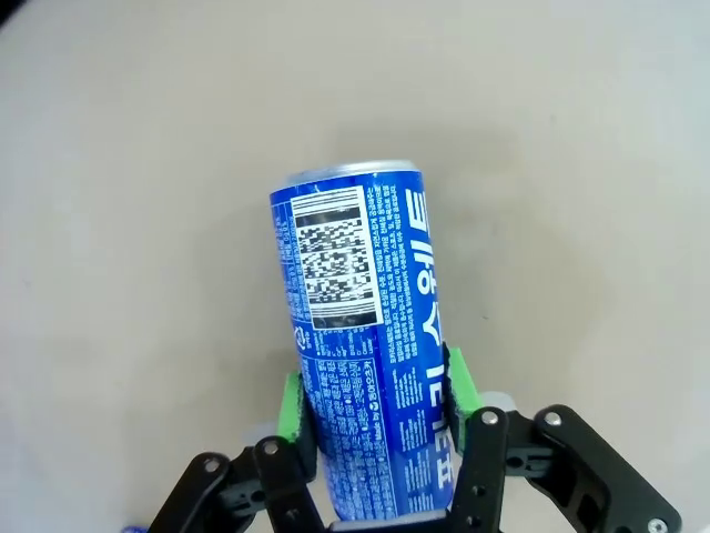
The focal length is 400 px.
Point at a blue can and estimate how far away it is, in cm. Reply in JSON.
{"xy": [351, 222], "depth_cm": 11.3}
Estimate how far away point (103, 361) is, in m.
0.184
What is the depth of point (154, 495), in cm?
19.7
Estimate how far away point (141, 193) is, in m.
0.170
